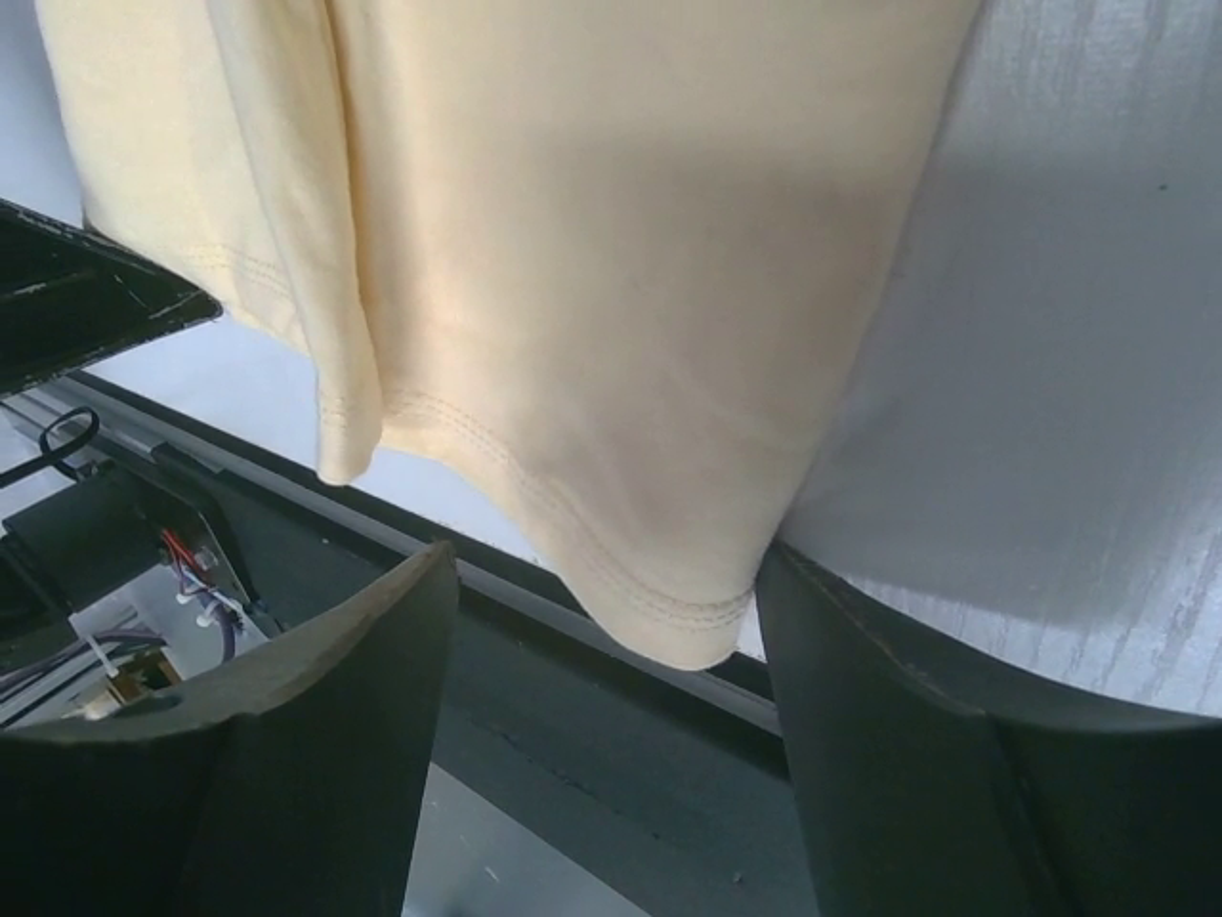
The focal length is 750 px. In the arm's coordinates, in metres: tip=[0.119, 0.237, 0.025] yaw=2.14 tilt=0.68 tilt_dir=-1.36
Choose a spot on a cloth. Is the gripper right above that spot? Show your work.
Cloth: at (569, 243)
Spot straight below the gripper: (622, 542)
Gap right in the image ≈ -0.019 m
Gap up in the image ≈ 0.056 m
Image right, in the arm's axes = (cos(yaw), sin(yaw)) = (cos(2.14), sin(2.14)) = (-0.539, 0.842)
Image up, in the arm's axes = (-sin(yaw), cos(yaw)) = (-0.842, -0.539)
Move = gap right · image right + gap up · image up = -0.019 · (-0.539, 0.842) + 0.056 · (-0.842, -0.539) = (-0.037, -0.046) m
Goal = tip + move = (0.119, 0.237) + (-0.037, -0.046) = (0.082, 0.191) m
Length of the move = √((-0.037)² + (-0.046)²) = 0.059 m
Lined up (within 0.02 m)? 0.059 ≥ 0.02, so no
